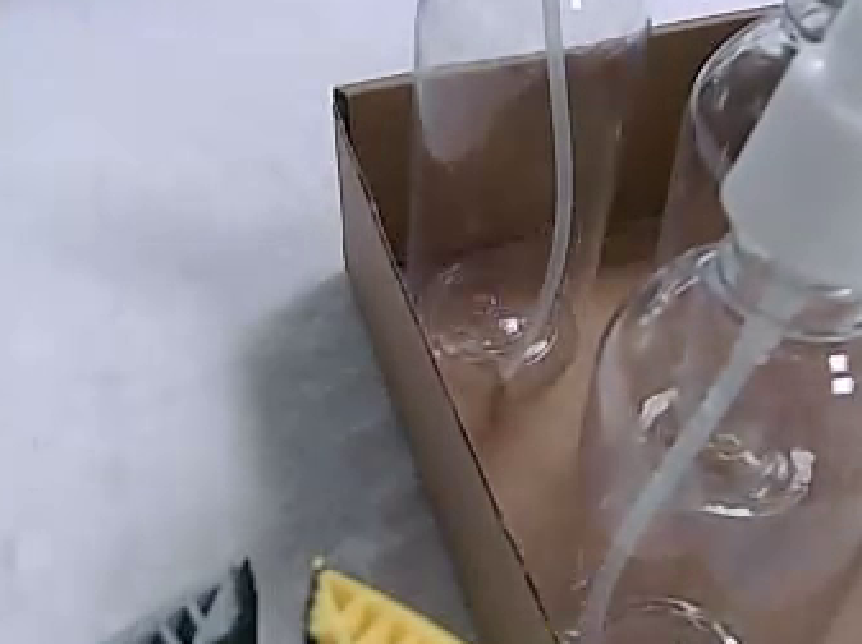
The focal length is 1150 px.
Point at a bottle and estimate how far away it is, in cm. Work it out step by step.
Pixel: (530, 26)
Opposite edges: (415, 37), (632, 84)
Apparent span = sqrt((632 - 415)^2 + (84 - 37)^2) = 222 px
Physical span: about 4.4 cm
Depth = focal length * physical span / apparent span = 1150 * 4.4 / 222 = 22.8 cm
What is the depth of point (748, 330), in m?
0.146
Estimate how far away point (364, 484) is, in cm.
26.1
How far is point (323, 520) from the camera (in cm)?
25.4
